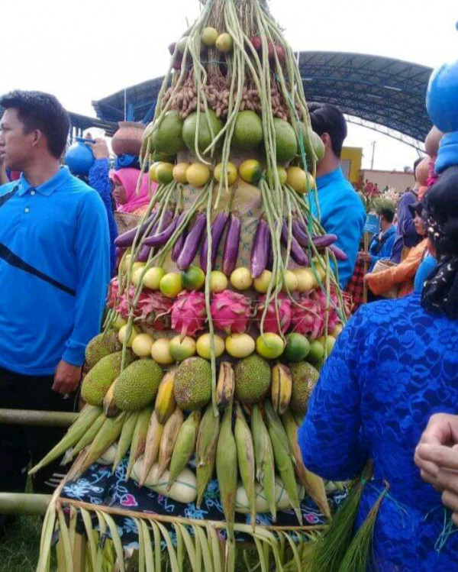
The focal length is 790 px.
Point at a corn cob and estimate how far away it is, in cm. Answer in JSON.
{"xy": [227, 469], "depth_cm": 197.6}
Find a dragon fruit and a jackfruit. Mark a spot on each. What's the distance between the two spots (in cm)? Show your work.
Dragon fruit: at (188, 313), depth ~ 204.7 cm
Jackfruit: at (103, 377), depth ~ 216.0 cm
Gap in the image plane ~ 29.9 cm
Depth gap = 216.0 - 204.7 = 11.3 cm
Total distance = sqrt(gap in the image plane**2 + depth gap**2) = sqrt(29.9**2 + 11.3**2) = 32.0 cm
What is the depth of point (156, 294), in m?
2.123
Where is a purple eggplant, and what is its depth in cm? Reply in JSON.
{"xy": [232, 244], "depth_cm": 209.9}
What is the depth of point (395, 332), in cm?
161.7
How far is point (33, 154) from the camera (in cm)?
284.5
